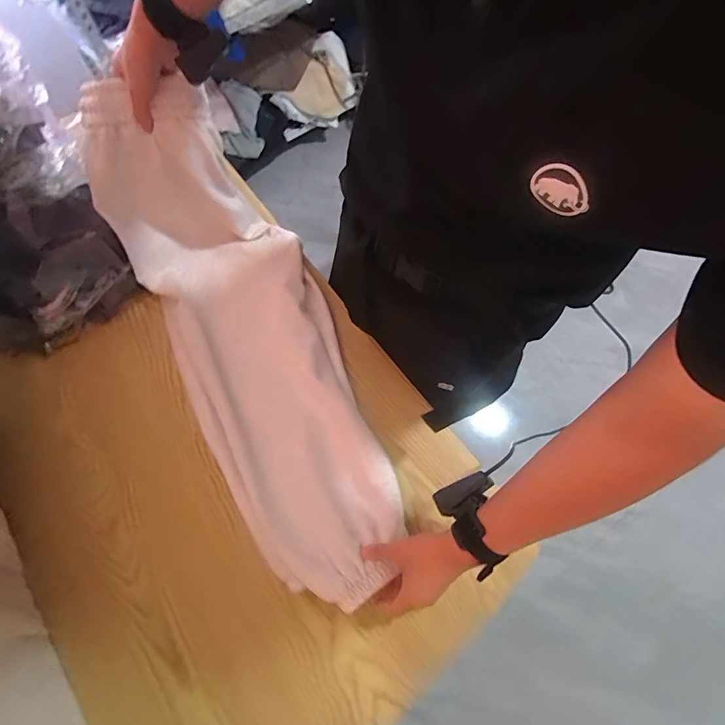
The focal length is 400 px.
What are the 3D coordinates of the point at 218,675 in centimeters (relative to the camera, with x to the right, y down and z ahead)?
(-18.3, 39.7, 51.2)

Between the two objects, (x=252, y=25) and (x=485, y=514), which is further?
(x=252, y=25)

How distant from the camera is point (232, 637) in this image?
0.530 metres

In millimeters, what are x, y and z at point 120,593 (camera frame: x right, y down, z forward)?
(-318, 302, 529)

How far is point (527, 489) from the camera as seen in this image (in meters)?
0.401

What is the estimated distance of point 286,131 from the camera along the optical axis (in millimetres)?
1620

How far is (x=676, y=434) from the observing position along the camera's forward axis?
0.304 metres

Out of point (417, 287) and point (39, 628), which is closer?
point (417, 287)

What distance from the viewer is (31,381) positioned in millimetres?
630

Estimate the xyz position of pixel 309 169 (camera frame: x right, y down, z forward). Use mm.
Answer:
(-225, -816, 1701)

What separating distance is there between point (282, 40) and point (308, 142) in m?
0.345

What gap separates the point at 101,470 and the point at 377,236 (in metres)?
0.529

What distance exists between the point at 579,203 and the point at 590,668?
1.880 meters

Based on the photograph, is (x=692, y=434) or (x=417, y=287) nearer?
(x=692, y=434)

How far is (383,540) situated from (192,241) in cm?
58.0

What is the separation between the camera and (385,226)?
382 millimetres

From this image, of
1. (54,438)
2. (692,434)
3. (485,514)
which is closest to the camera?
(692,434)

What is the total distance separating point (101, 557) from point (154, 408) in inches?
8.47

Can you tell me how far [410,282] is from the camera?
43.1cm

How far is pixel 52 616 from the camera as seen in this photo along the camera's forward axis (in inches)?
19.98

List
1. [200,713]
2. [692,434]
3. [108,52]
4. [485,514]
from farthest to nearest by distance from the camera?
[108,52]
[200,713]
[485,514]
[692,434]

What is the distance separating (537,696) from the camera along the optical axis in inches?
56.70

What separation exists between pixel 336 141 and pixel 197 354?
1.508 metres
